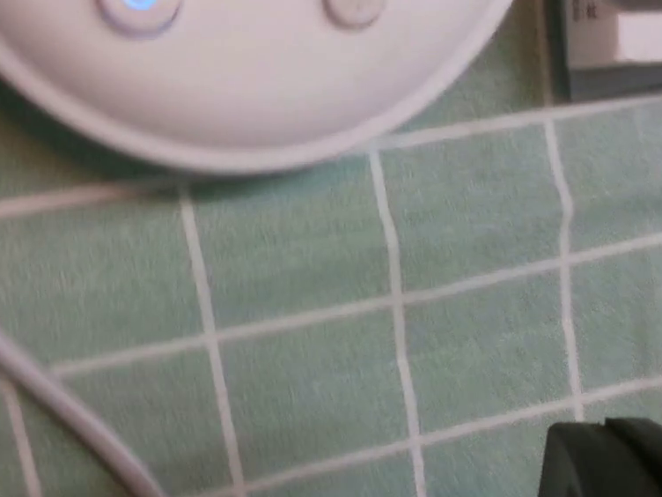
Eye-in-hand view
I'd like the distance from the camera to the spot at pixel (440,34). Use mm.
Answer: 175 mm
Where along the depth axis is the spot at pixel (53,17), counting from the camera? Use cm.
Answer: 15.1 cm
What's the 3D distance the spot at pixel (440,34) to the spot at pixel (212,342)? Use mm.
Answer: 91 mm
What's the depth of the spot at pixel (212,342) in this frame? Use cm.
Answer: 19.9 cm
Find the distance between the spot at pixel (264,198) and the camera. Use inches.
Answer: 7.8 in
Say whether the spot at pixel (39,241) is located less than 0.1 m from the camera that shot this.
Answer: no
